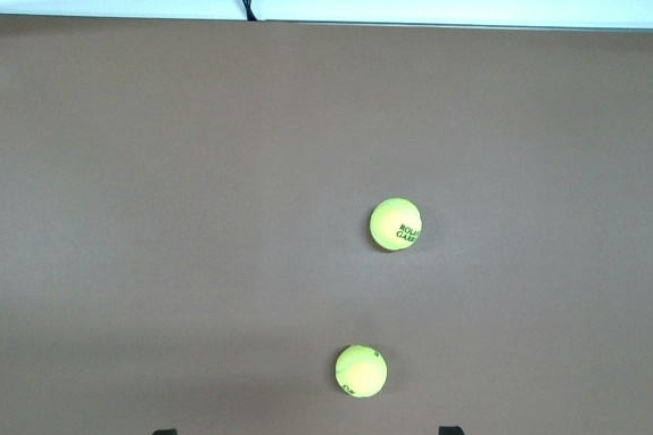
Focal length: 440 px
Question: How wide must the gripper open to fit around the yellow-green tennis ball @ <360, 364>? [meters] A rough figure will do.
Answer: Probably around 0.06 m.

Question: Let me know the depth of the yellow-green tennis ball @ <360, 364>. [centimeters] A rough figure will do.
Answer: Its depth is about 56 cm.

